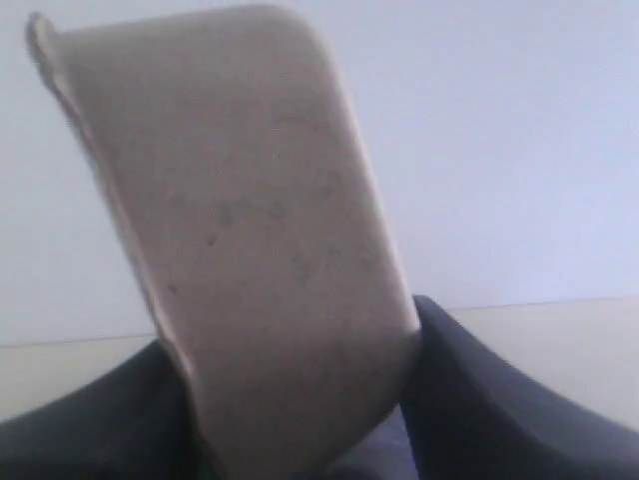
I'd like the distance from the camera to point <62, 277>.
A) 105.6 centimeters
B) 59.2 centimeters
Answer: B
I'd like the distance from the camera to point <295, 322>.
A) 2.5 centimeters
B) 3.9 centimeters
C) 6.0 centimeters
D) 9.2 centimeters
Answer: D
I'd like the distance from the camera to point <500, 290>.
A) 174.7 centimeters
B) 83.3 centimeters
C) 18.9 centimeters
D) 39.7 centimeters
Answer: B
